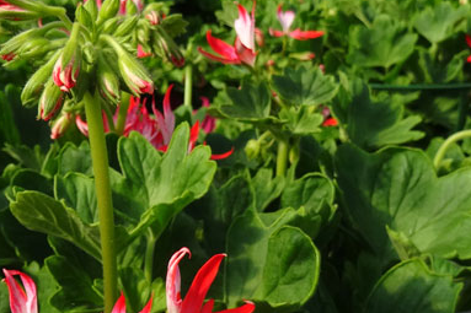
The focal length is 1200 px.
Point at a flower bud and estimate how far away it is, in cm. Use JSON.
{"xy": [10, 5], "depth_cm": 47.8}
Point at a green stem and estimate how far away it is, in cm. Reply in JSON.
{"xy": [102, 201], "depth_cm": 48.9}
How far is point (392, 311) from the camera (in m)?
0.56
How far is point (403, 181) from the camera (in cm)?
64.1
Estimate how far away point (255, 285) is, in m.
0.54
